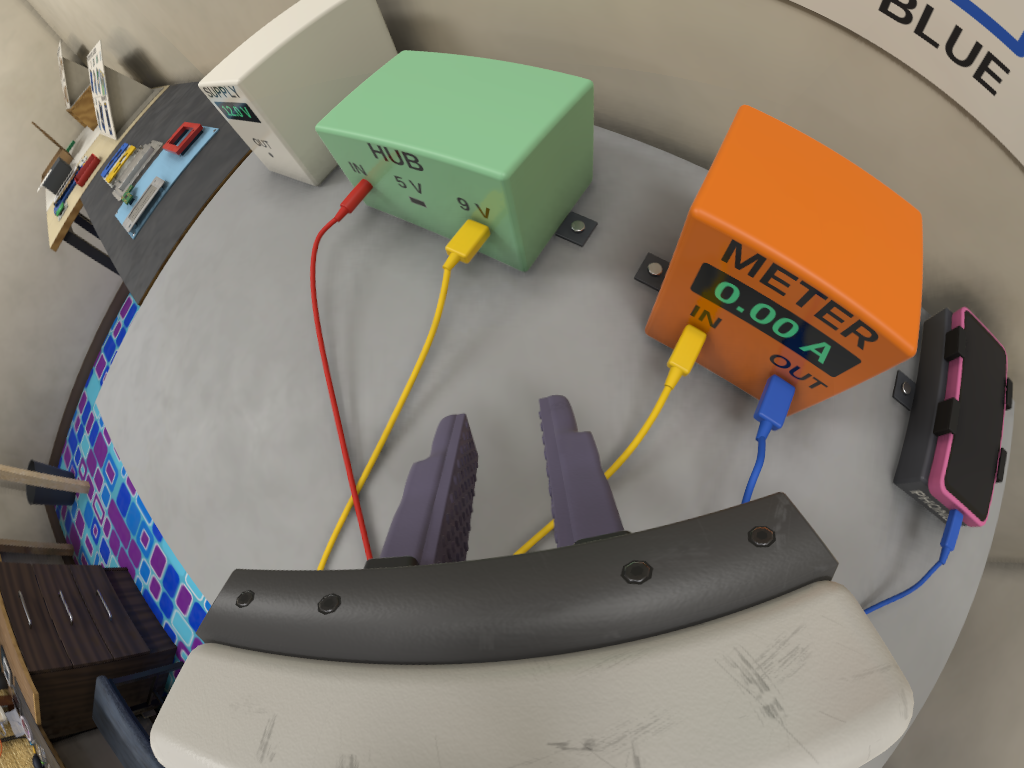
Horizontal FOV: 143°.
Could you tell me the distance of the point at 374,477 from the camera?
0.805 ft

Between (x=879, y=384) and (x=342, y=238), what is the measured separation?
0.430 meters

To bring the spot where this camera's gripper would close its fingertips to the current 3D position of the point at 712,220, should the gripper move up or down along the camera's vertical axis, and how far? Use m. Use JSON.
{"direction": "up", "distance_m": 0.076}

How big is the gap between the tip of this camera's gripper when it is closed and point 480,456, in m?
0.093

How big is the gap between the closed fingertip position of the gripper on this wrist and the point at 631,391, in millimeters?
113

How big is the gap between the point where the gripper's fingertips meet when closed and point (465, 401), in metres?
0.102

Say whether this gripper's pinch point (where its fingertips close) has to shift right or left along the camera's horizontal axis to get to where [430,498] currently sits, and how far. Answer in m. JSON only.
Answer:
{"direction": "left", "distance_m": 0.020}

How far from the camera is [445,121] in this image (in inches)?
7.72

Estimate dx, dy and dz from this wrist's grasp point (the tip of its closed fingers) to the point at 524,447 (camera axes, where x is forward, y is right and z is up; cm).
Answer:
(8.6, 0.9, -2.1)

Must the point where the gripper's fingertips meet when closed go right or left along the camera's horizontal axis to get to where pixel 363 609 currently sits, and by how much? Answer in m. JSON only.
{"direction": "left", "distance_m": 0.022}

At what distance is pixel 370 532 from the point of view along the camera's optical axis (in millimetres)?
236

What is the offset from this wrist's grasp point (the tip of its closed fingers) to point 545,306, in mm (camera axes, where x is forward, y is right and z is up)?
(108, 23, 66)

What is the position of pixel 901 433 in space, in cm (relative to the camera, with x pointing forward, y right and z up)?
(19.8, 27.9, -3.5)

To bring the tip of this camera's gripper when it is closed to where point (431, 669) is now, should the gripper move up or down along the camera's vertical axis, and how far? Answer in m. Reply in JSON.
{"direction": "down", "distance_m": 0.022}

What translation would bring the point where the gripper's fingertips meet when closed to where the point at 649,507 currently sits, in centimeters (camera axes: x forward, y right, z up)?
(6.6, 8.0, -5.4)

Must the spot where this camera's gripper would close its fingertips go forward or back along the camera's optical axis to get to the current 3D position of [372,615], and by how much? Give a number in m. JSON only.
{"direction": "back", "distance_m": 0.097}

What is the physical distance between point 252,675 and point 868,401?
334mm

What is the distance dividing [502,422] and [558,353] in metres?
0.054

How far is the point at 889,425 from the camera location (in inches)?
7.95

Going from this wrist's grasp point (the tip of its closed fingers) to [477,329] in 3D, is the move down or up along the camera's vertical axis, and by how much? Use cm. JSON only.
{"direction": "up", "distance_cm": 5.2}
